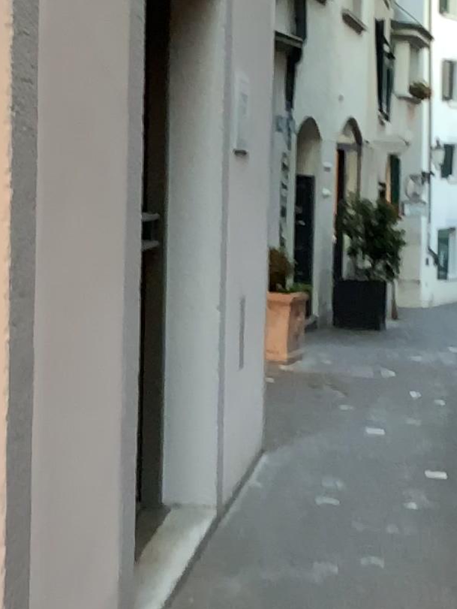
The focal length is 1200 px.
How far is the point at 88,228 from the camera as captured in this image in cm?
247

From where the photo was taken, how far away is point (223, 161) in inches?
183

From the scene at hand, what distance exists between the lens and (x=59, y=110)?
2362mm

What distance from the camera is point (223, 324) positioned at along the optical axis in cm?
480

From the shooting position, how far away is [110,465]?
258cm

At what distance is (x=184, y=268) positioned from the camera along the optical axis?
4546mm

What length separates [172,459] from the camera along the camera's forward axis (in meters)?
4.57

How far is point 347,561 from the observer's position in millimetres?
4135
